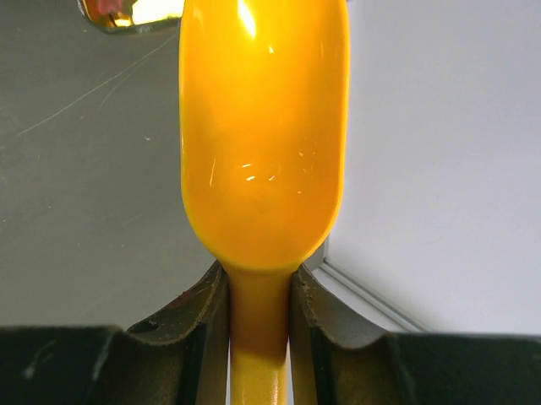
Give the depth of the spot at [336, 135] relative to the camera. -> around 0.110 meters
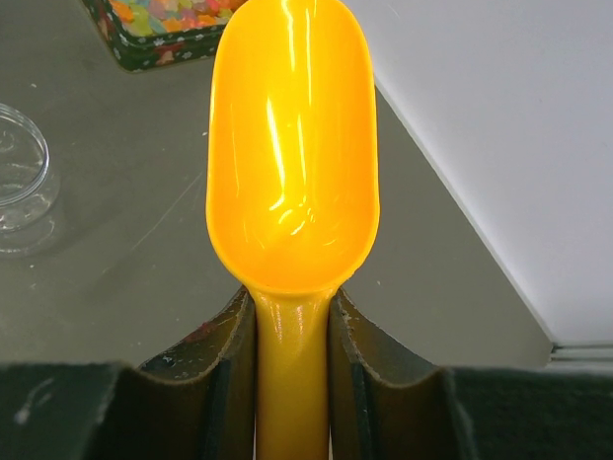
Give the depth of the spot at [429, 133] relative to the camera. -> around 0.628 meters
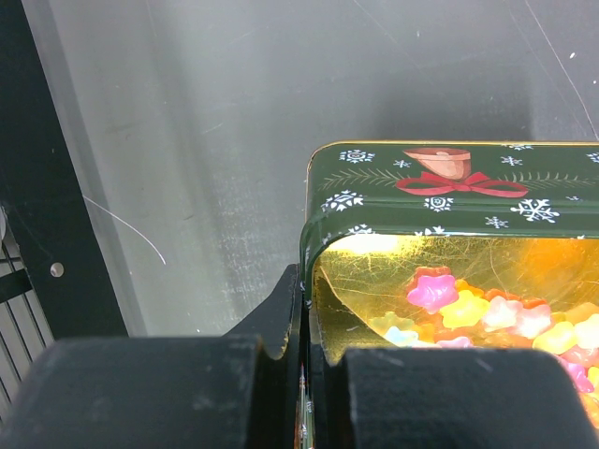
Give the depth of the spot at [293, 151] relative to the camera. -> around 0.232 meters
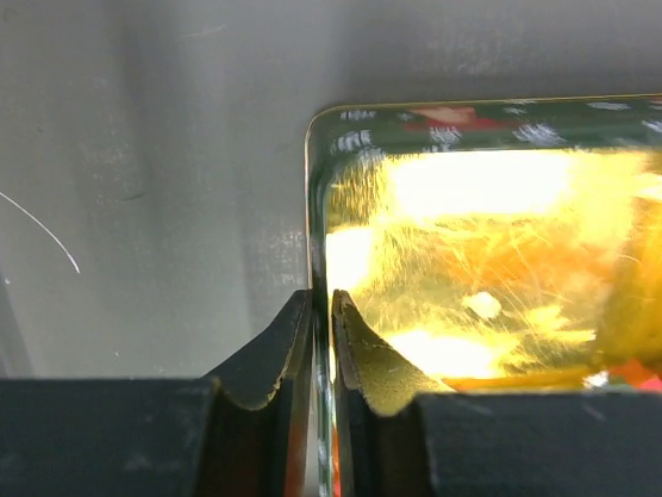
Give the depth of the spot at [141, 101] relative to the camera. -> around 0.149 meters
